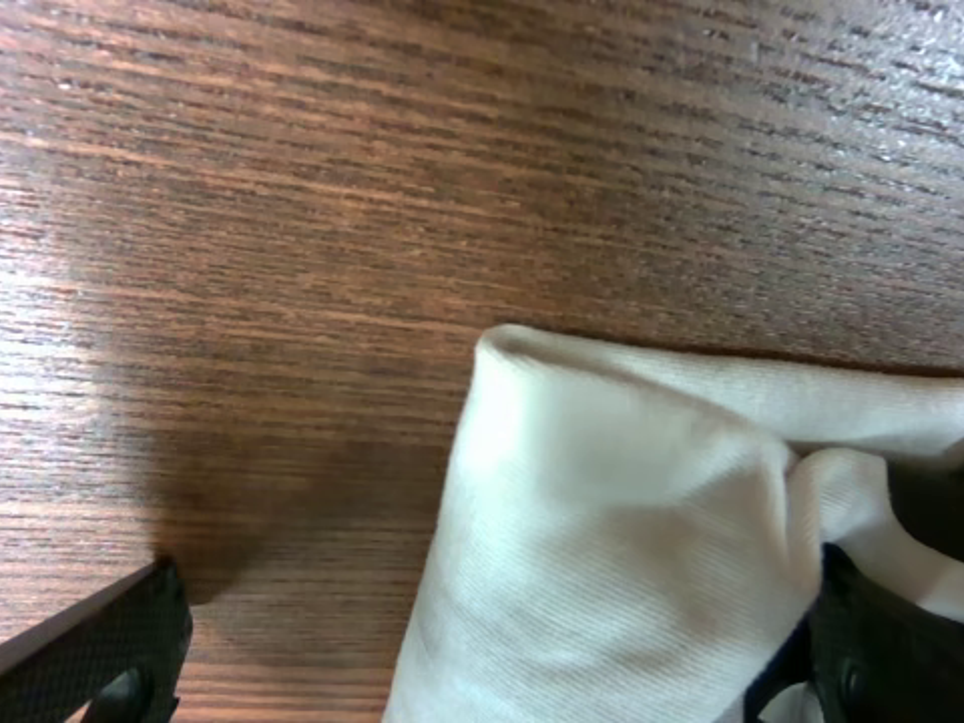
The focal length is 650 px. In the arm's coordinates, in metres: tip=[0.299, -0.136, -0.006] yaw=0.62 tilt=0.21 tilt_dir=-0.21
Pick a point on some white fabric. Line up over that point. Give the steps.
White fabric: at (643, 515)
Going straight down, the gripper lands at: (492, 594)
Offset right in the image: about 0.019 m
Offset up in the image: about 0.020 m
Image right, in the arm's axes = (cos(yaw), sin(yaw)) = (cos(0.62), sin(0.62)) = (0.814, 0.581)
Image up, in the arm's axes = (-sin(yaw), cos(yaw)) = (-0.581, 0.814)
Move = offset right * image right + offset up * image up = 0.019 * (0.814, 0.581) + 0.020 * (-0.581, 0.814) = (0.004, 0.027) m
Target = tip + move = (0.299, -0.136) + (0.004, 0.027) = (0.303, -0.109) m
Length of the move = sqrt(0.004^2 + 0.027^2) = 0.027 m
Lined up already (within 0.02 m)? 0.027 >= 0.02, so no
